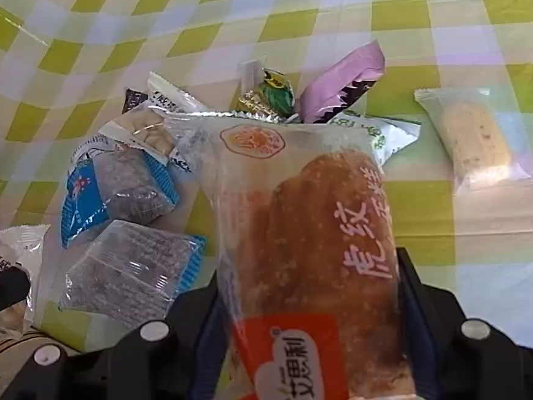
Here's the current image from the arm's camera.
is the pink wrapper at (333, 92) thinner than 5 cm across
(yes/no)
Yes.
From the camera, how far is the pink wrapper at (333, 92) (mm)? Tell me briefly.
In this image, the depth of the pink wrapper at (333, 92) is roughly 252 mm.
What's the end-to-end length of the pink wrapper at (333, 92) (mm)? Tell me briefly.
Measured along its longest side, the pink wrapper at (333, 92) is about 70 mm.
